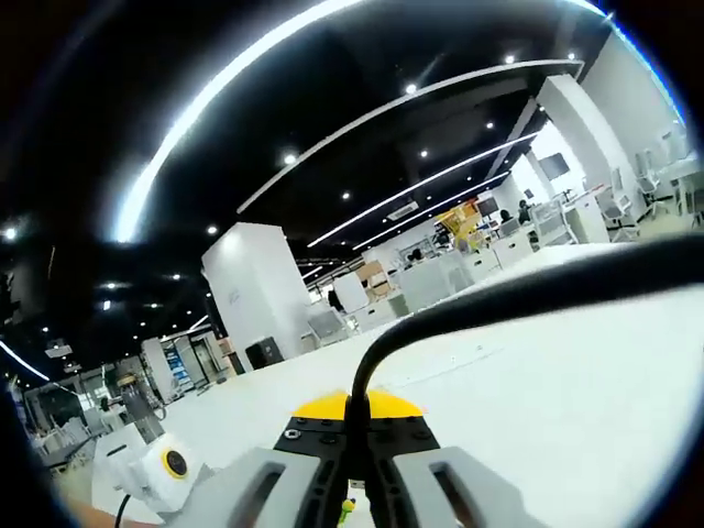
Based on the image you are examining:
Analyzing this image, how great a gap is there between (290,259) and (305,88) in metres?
2.535

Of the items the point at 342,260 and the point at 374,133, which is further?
the point at 342,260

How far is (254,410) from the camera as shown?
1.781ft

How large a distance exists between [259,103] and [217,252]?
7.032 ft

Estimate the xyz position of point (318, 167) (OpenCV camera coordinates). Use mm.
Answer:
(-568, -1718, 3255)

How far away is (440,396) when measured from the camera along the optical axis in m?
0.281

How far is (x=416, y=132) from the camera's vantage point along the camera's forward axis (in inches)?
125.01

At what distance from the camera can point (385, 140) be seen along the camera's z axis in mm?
3159

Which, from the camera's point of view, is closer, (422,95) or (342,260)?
(422,95)

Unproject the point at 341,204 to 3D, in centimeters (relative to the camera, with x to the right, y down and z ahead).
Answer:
(-29.3, -159.7, 475.0)

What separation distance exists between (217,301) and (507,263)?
12.294ft

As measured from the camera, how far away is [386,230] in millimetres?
5217

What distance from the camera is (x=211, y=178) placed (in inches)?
91.51

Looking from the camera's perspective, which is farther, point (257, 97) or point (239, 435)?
point (257, 97)

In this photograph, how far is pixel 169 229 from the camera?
249.8cm

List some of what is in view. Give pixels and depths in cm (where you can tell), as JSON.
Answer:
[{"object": "data cable", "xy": [550, 286]}, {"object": "bench", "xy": [572, 407]}, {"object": "broad white pillar", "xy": [248, 292], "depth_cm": 281.9}]

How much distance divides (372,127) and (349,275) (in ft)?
7.026

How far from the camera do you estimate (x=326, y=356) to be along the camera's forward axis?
34.28 inches
